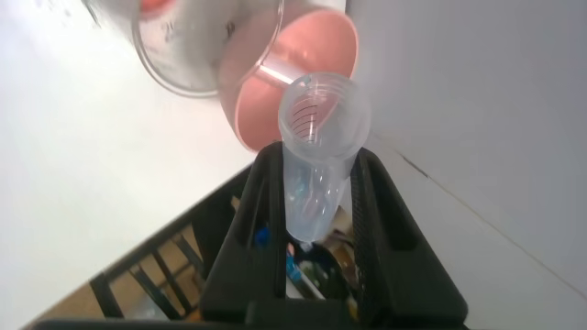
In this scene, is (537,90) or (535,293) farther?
(535,293)

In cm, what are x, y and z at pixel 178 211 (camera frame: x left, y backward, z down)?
(15.1, -39.8, 5.8)

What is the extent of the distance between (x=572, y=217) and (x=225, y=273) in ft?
1.216

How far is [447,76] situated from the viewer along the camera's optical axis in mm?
311

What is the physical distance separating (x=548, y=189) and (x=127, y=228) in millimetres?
461

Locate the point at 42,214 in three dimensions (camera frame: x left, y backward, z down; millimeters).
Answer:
(223, -264, 41)

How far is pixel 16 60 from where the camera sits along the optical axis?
0.183m

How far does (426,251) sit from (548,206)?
32.9 centimetres

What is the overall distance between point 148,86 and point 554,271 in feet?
1.607

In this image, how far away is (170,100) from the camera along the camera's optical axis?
0.907ft

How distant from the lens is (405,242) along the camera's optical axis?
84mm

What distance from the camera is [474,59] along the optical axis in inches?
10.91

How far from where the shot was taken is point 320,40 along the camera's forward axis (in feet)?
0.988

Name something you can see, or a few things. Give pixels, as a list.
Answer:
- emptied clear test tube (316, 148)

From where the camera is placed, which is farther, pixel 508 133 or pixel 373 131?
pixel 373 131

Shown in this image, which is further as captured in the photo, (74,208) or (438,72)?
(438,72)

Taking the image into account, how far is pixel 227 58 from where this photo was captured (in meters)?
0.246

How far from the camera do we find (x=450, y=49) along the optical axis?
0.951ft
